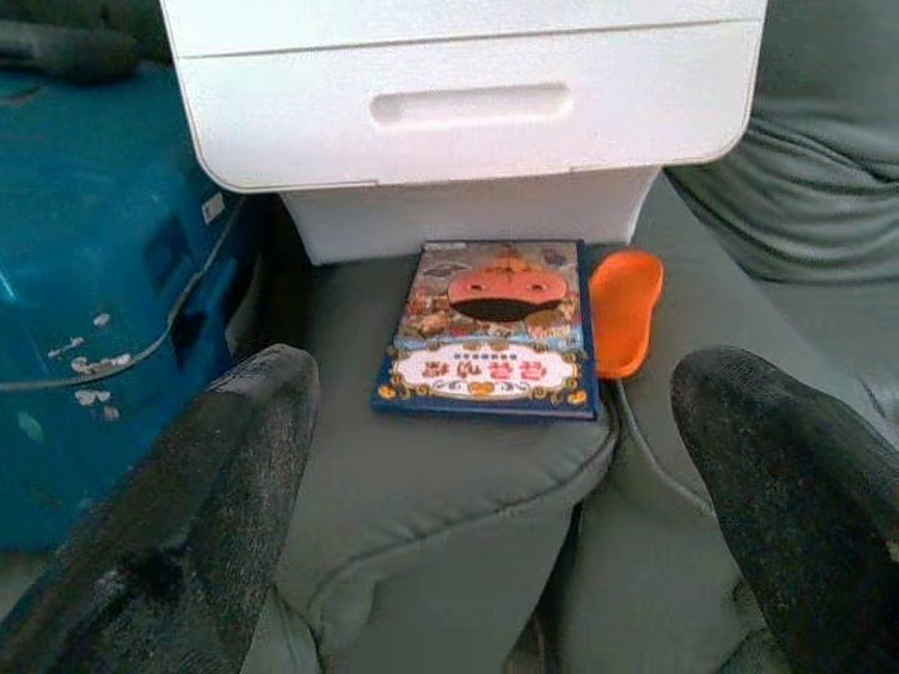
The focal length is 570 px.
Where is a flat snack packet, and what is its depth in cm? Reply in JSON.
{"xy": [493, 334], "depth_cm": 38.8}
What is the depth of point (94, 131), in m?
0.38
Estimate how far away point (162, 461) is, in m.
0.06
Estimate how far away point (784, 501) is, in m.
0.07
